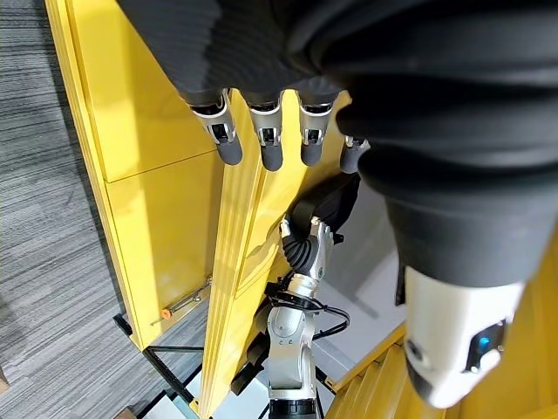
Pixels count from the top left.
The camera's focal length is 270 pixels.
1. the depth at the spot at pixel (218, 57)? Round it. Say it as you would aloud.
eight centimetres
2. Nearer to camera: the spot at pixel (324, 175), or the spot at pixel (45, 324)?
the spot at pixel (324, 175)
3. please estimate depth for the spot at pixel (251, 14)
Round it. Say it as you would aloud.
six centimetres
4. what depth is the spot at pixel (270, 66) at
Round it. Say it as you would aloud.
eight centimetres
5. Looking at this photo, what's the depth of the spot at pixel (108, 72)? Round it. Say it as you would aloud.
forty-four centimetres
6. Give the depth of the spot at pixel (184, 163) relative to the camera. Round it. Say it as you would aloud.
sixty-six centimetres
